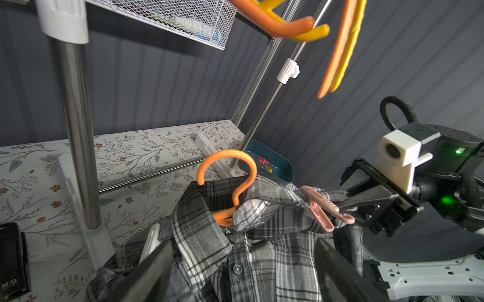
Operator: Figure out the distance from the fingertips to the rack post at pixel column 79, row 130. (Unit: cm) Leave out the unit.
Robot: 21.0
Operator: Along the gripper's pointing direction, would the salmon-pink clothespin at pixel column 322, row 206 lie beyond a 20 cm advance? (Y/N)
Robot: N
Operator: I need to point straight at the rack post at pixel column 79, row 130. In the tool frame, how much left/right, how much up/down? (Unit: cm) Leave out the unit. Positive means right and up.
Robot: -17.7, 2.4
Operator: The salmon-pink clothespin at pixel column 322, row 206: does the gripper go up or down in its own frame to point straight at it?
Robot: down
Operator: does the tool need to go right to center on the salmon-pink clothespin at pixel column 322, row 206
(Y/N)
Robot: Y
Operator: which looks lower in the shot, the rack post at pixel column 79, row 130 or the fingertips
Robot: the fingertips
